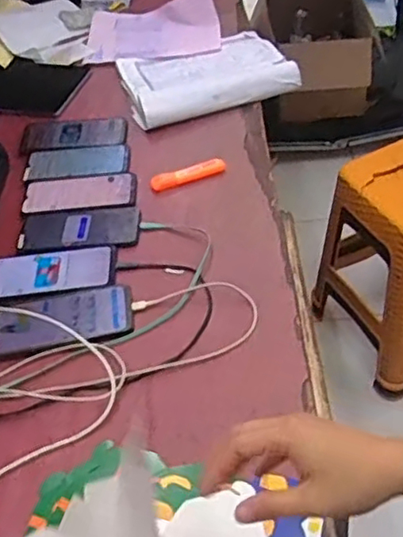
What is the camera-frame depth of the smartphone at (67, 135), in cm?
107.7
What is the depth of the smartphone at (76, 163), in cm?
102.0
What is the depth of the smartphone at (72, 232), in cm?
89.5
